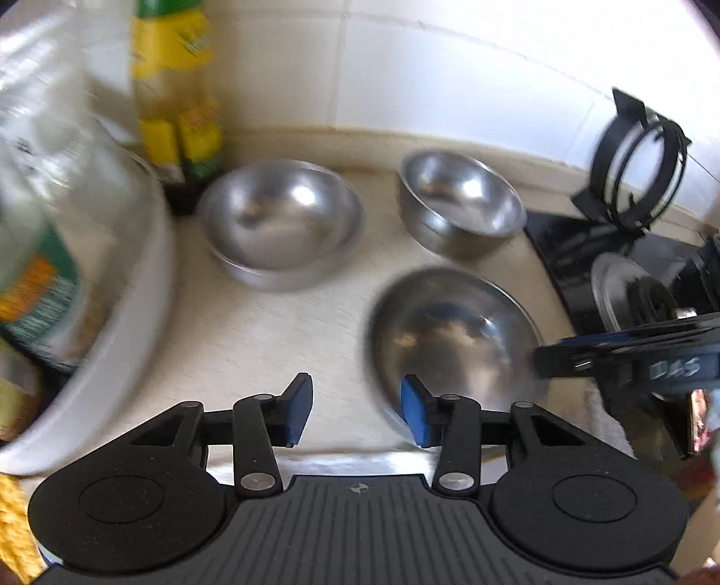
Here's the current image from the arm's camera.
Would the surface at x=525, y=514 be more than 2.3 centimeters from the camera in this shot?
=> yep
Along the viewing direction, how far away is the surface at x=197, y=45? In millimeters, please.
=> Around 161 millimeters.
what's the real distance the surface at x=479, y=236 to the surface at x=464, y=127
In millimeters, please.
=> I get 179 millimeters.
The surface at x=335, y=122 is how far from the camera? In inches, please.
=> 12.0 inches.
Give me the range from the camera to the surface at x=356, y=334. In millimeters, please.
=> About 232 millimeters.
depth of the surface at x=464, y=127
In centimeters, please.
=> Around 32.6 centimeters.
